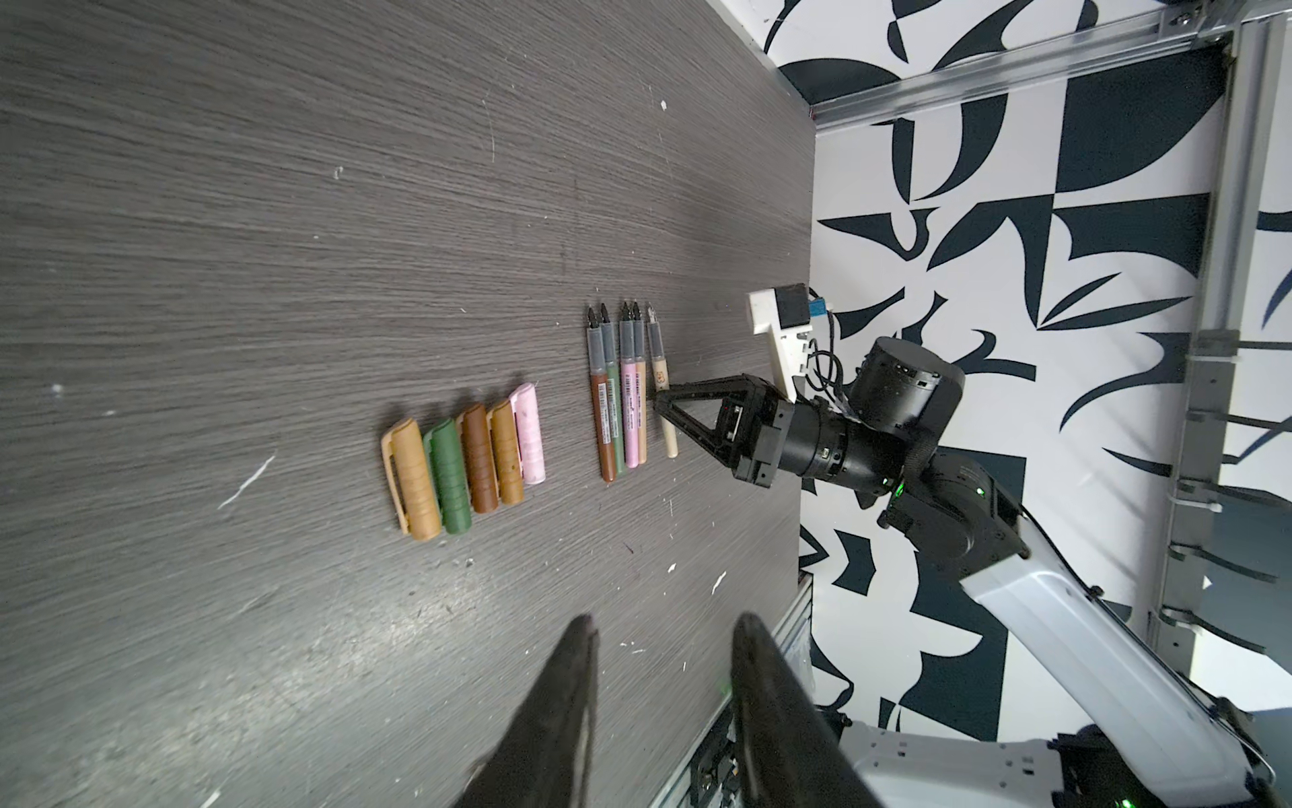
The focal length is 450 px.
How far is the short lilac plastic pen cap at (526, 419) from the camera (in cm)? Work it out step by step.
True size ≈ 5.8 cm
Edges: (520, 385), (537, 483)
Apparent size = √((537 − 520)² + (483 − 385)²) = 99 px
Distance = focal length × true size ÷ apparent size = 450 × 5.8 ÷ 99 = 26.4 cm
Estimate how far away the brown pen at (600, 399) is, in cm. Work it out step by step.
True size ≈ 12.2 cm
Edges: (592, 308), (608, 482)
Apparent size = √((608 − 592)² + (482 − 308)²) = 175 px
Distance = focal length × true size ÷ apparent size = 450 × 12.2 ÷ 175 = 31.4 cm
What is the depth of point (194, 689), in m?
0.17
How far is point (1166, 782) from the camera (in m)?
0.30
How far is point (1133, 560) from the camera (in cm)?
57.6
